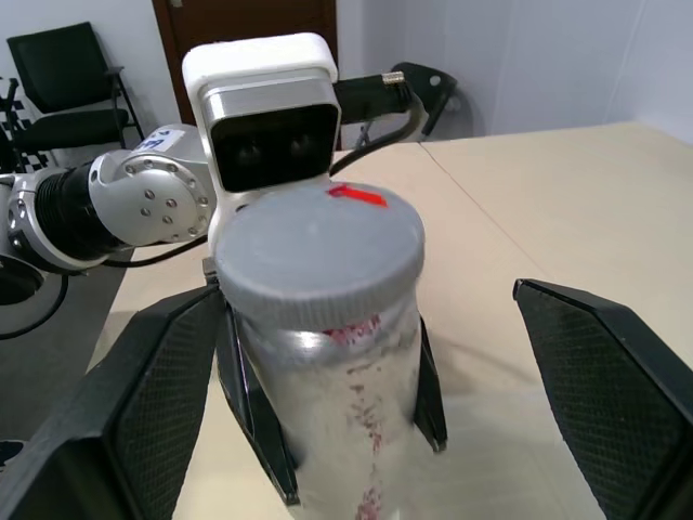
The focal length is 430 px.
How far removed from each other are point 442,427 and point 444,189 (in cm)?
45.1

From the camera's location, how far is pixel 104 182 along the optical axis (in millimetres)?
214

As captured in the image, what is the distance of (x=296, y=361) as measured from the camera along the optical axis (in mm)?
83

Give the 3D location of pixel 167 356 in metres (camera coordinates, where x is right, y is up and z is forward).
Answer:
(-0.028, -0.016, 0.069)

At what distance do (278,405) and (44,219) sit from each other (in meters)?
0.204

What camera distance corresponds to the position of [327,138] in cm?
13.5

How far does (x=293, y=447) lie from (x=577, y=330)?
0.070 m

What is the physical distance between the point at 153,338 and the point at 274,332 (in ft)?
0.071

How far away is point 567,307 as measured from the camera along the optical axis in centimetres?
8.2

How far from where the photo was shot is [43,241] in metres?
0.231

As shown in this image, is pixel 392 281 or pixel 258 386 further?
pixel 258 386

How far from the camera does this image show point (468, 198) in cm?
51.5

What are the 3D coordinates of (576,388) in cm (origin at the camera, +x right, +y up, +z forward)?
(4.4, -2.4, 7.8)

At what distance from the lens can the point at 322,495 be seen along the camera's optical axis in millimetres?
112

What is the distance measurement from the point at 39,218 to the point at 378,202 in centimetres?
21.7

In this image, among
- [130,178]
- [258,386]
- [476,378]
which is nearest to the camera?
[258,386]

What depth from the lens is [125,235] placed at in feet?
0.756

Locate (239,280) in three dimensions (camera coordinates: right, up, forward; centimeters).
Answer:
(-1.9, -0.4, 8.1)

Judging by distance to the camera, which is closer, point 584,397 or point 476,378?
point 584,397

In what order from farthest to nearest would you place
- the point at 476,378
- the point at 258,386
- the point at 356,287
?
the point at 476,378, the point at 258,386, the point at 356,287

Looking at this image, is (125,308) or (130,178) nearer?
(130,178)

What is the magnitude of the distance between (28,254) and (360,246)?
0.239m

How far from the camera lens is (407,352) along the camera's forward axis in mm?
96
